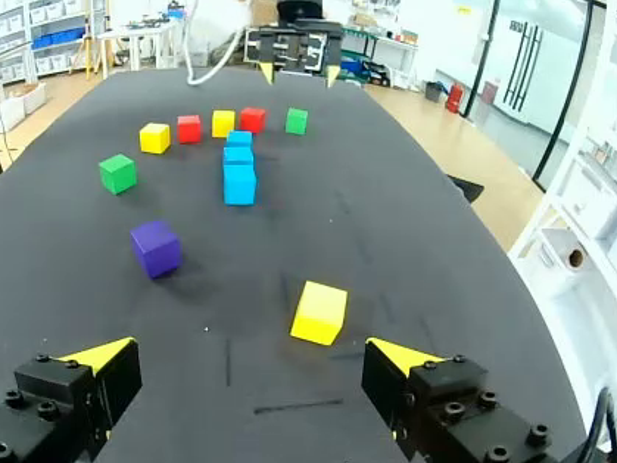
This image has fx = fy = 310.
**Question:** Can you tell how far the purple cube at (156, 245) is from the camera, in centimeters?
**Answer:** Roughly 22.3 centimeters

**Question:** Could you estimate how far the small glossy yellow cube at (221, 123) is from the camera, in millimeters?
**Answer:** Roughly 418 millimeters

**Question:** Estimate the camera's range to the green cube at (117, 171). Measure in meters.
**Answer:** Roughly 0.297 meters

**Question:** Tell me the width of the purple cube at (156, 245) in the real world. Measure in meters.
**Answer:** Roughly 0.034 meters

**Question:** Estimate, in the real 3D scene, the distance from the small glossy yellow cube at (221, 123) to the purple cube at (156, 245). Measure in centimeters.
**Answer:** Roughly 25.7 centimeters

